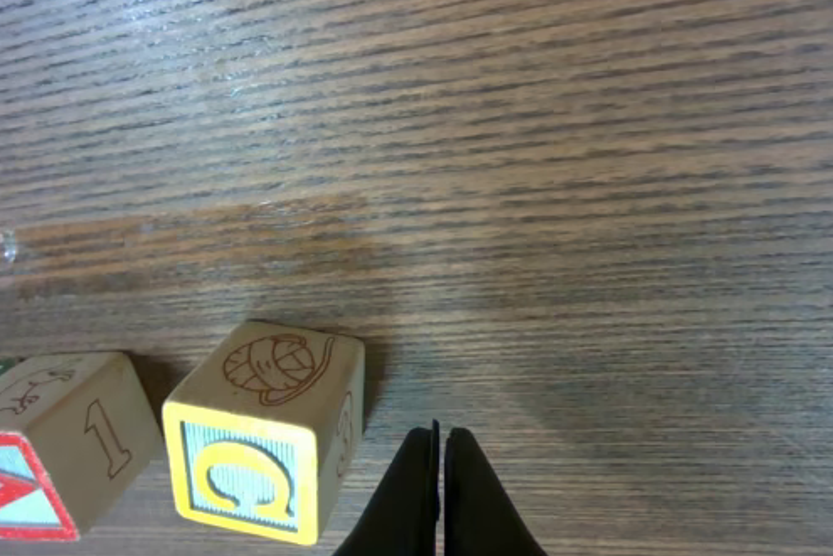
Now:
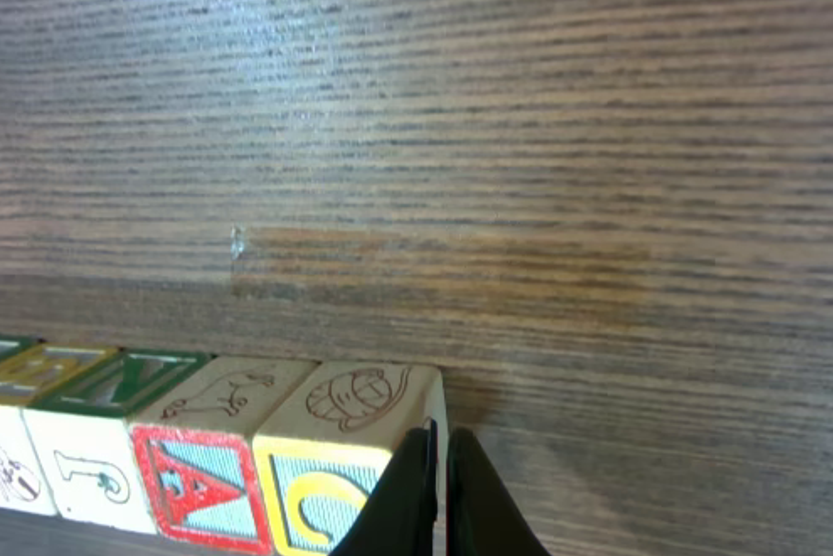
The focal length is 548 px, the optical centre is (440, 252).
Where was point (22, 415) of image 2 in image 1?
out of view
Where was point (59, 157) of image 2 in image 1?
out of view
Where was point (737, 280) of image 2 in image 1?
[448, 212]
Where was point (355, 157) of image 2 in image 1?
[91, 147]
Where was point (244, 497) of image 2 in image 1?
[39, 489]
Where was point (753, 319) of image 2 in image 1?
[470, 246]
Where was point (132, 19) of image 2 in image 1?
out of view
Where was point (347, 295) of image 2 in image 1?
[123, 281]
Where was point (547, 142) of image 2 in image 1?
[253, 108]
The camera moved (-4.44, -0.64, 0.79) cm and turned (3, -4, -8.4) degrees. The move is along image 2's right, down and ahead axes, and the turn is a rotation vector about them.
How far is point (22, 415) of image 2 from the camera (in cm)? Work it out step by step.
Match in image 1: out of view, so can't triangulate
Depth by eye ≈ 11.8 cm
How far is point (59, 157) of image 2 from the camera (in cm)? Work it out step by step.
Match in image 1: out of view, so can't triangulate
Depth by eye ≈ 13.4 cm
